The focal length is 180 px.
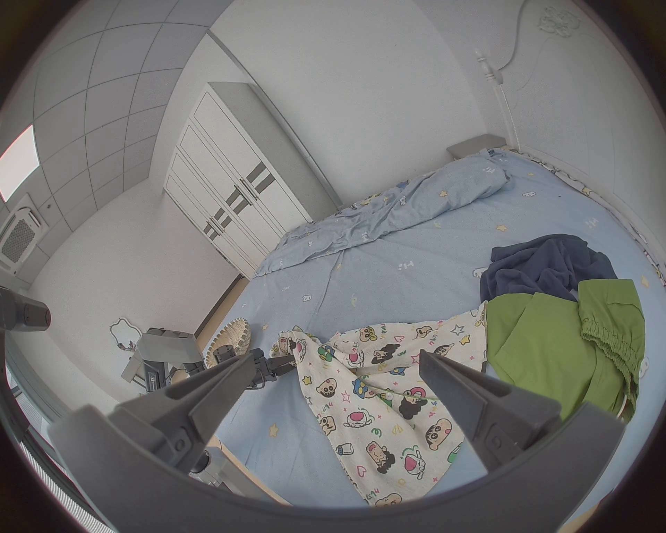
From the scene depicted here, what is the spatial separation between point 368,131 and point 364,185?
1.666ft

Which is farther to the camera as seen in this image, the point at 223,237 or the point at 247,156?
the point at 223,237

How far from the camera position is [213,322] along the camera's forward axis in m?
2.925

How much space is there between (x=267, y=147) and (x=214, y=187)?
0.728 metres

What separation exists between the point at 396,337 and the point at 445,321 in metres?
0.113

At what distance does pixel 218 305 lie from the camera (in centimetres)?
314.0

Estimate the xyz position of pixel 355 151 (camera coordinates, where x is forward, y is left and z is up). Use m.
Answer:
(1.447, -0.207, 1.037)

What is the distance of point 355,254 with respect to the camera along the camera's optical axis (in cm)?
76.7

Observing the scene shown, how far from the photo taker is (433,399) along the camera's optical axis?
240 mm

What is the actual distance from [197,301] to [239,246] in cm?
171.9

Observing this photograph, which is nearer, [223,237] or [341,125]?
[341,125]

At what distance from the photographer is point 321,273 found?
81.8 centimetres

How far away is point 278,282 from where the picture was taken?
40.58 inches

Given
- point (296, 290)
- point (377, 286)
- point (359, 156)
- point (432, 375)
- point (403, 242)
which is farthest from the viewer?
point (359, 156)

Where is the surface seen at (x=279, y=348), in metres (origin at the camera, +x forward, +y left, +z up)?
(0.516, 0.164, -0.251)

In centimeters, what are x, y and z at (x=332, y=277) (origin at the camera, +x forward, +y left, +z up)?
(74.1, 0.3, -4.2)

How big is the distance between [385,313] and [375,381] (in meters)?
0.183

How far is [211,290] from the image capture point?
3002 millimetres

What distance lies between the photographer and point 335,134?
1382 millimetres

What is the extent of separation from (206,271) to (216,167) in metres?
2.338

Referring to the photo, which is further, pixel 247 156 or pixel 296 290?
pixel 247 156

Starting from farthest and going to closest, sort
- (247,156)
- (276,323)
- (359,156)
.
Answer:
(359,156), (247,156), (276,323)

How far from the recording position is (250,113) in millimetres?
1129
